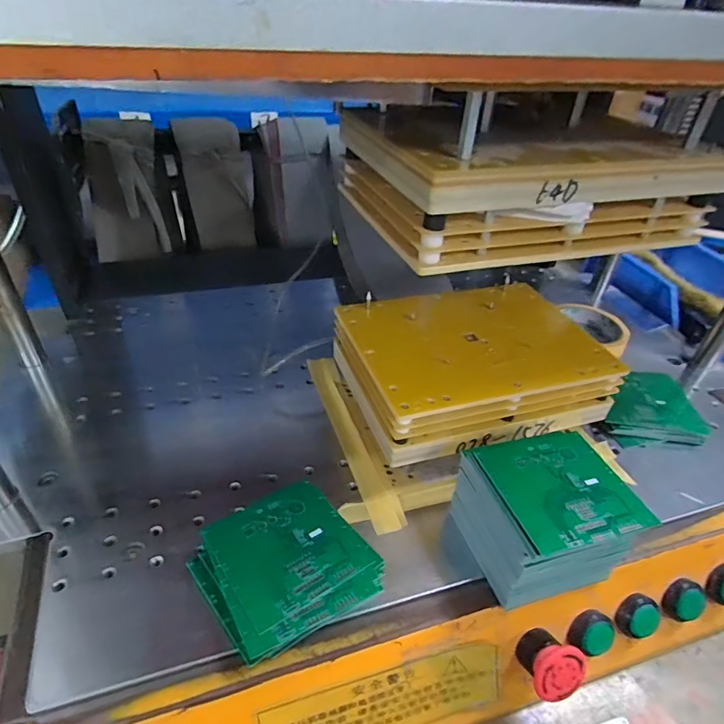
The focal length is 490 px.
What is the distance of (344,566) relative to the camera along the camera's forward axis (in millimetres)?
299

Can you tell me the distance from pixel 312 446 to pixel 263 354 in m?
0.14

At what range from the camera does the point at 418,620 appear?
29.8 cm

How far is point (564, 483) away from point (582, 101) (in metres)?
0.23

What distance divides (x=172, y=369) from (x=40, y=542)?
0.665ft

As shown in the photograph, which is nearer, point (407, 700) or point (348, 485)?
point (407, 700)

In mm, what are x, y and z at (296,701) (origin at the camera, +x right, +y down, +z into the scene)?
(-39, 202, 273)

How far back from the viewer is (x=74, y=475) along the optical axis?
1.240 ft

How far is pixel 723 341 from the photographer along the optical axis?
540mm

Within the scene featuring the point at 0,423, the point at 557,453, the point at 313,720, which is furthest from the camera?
the point at 0,423

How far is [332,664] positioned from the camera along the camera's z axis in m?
0.28

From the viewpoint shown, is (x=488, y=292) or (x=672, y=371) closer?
(x=488, y=292)

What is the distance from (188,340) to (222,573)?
1.002 feet

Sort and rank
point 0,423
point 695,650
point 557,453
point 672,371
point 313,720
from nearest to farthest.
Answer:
point 313,720, point 557,453, point 695,650, point 0,423, point 672,371

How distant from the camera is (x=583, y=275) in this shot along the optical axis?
70.1 cm

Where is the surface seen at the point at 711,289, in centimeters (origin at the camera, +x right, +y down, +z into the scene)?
(47.0, -9.5, 67.7)

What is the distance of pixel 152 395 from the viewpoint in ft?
1.49

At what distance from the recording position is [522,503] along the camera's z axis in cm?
29.0

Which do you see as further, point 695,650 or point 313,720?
point 695,650

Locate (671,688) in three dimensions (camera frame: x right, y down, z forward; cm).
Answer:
(23.1, 24.5, 34.8)

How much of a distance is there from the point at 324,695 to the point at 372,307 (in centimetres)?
29.6

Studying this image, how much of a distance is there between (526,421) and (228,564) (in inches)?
9.51

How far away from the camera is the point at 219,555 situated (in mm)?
299
